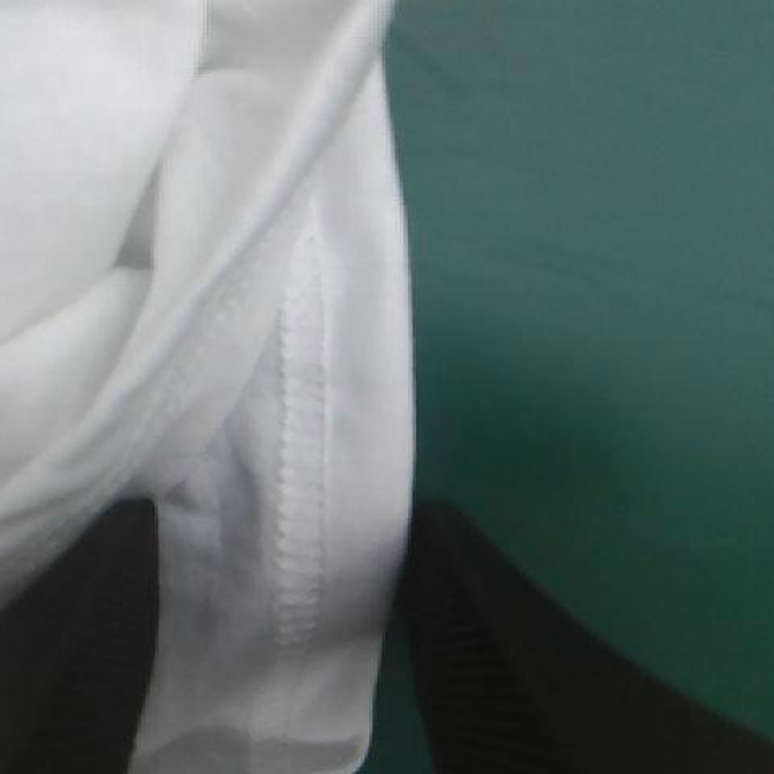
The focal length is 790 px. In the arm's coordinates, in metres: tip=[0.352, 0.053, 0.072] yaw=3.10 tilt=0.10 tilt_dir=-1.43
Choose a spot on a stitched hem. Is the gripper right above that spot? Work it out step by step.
Stitched hem: at (297, 468)
Where the gripper would land: (284, 558)
Gap right in the picture ~ 0.001 m
Gap up in the picture ~ 0.019 m
Picture right, in the arm's axes = (cos(yaw), sin(yaw)) = (cos(3.10), sin(3.10)) = (-0.999, 0.042)
Picture up, in the arm's axes = (-sin(yaw), cos(yaw)) = (-0.042, -0.999)
Move = gap right * picture right + gap up * picture up = 0.001 * (-0.999, 0.042) + 0.019 * (-0.042, -0.999) = (-0.002, -0.019) m
Goal = tip + move = (0.352, 0.053) + (-0.002, -0.019) = (0.350, 0.034) m
Distance to move = sqrt((-0.002)**2 + (-0.019)**2) = 0.019 m
Lined up (within 0.02 m)? 0.019 < 0.02, so yes
